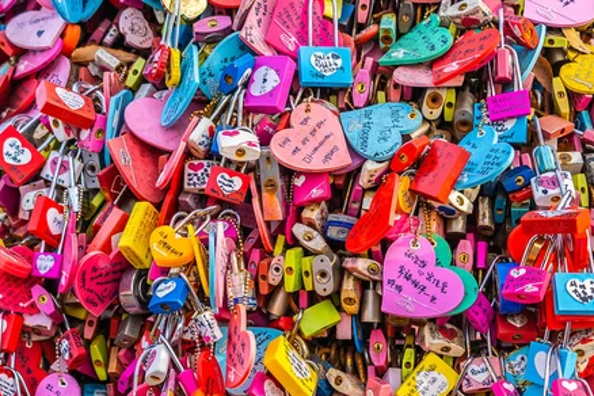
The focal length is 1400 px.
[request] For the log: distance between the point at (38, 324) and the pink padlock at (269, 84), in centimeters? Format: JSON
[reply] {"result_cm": 29.2}
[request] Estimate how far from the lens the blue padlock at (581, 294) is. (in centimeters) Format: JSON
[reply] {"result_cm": 108.3}
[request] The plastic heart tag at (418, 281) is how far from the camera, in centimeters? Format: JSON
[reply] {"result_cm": 111.2}
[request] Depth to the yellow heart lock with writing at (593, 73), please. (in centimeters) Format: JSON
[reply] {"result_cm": 118.3}
